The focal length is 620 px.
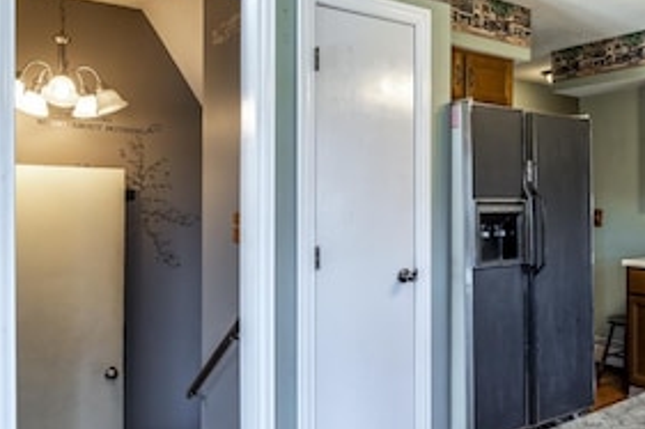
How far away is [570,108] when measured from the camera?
16.8ft

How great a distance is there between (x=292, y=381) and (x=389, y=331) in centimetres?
51

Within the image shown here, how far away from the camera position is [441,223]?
3.00 meters

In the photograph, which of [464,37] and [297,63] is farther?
[464,37]

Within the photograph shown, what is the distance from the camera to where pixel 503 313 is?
3054 mm

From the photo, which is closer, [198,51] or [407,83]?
[407,83]

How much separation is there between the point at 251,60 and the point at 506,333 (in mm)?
1799

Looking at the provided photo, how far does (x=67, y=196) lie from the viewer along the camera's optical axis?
3.92 metres

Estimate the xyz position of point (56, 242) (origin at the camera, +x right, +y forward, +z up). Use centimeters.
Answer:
(-147, 388, -15)

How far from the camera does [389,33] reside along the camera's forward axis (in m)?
2.81

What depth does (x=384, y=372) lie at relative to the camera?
2.81 m

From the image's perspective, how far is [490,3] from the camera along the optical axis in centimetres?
359

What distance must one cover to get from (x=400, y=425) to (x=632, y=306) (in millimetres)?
1971

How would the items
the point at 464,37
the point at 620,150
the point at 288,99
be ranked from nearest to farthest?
1. the point at 288,99
2. the point at 464,37
3. the point at 620,150

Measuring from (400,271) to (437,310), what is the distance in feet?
1.02

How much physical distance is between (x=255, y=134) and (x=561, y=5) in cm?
225

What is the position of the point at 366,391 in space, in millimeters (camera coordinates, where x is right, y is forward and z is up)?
(213, 2759, -780)

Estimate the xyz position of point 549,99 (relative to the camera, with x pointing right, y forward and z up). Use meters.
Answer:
(1.97, 5.06, 0.99)

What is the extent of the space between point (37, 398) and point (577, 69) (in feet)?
13.7

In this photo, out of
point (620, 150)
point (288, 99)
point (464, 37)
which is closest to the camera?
point (288, 99)

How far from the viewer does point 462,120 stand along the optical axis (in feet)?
9.62

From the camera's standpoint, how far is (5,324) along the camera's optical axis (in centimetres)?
207

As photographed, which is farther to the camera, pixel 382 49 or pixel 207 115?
pixel 207 115
